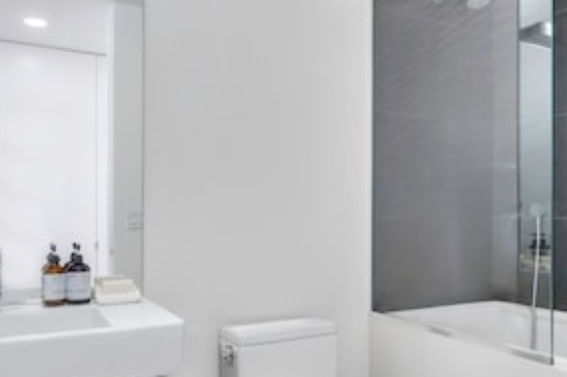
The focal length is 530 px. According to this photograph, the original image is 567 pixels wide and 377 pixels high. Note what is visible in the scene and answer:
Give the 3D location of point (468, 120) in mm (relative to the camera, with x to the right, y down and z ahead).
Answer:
(713, -254, 2033)

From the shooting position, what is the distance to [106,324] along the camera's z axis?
144cm

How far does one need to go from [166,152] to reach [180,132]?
3.3 inches

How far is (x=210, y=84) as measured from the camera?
1915mm

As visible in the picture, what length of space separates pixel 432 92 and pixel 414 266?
69 centimetres

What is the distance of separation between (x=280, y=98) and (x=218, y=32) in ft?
1.04

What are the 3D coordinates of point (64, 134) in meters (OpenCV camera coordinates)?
(-0.68, -0.16, 1.74)

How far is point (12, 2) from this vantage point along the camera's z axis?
1.69m

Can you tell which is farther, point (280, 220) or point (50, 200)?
point (280, 220)

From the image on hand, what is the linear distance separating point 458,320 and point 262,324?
0.71 metres

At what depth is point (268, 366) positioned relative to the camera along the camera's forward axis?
1.75 metres

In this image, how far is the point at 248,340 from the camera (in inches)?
68.6

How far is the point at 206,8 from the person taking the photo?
192 cm

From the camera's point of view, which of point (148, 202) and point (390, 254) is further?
point (390, 254)

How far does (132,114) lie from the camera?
1.80 metres

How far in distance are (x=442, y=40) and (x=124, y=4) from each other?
117 centimetres

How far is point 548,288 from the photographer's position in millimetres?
1637

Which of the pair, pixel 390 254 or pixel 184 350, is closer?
pixel 184 350

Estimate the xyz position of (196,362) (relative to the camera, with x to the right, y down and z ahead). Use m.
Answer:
(-0.30, 0.61, 1.84)

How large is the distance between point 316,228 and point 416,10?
947mm

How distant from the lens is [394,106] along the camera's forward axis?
2185 mm
